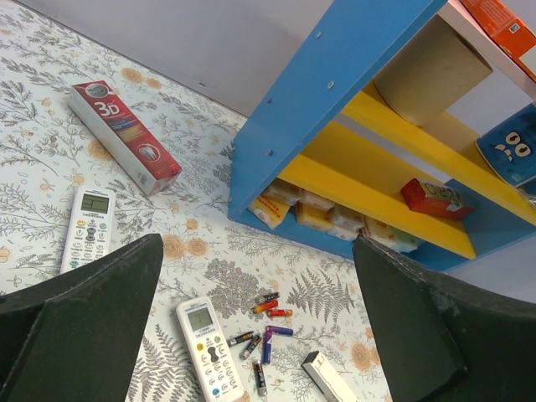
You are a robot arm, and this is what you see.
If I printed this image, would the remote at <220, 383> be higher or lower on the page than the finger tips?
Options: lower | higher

lower

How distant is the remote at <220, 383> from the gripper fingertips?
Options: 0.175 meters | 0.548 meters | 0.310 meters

0.310 meters

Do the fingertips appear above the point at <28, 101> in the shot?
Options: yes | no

no

